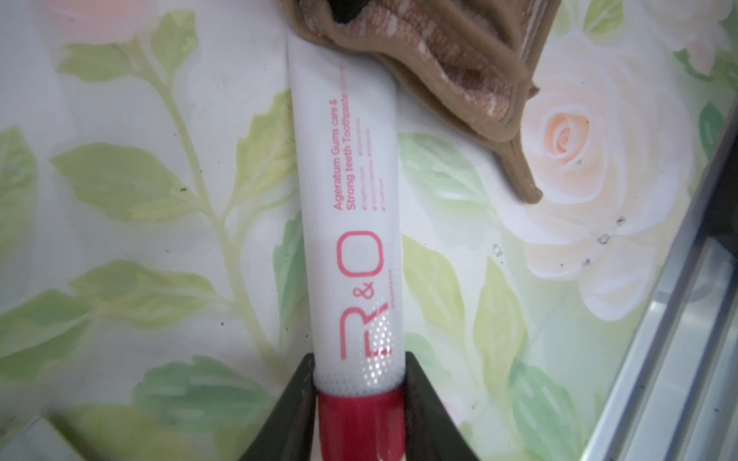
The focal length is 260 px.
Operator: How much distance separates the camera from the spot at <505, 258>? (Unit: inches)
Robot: Approximately 4.6 inches.
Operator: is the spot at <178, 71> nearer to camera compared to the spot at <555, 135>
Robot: Yes.
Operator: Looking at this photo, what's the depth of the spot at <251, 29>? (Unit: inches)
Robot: Approximately 4.3 inches.
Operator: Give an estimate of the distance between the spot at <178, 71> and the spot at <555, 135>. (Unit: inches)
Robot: Approximately 6.8 inches.
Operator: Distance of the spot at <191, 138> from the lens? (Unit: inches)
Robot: Approximately 3.9 inches.
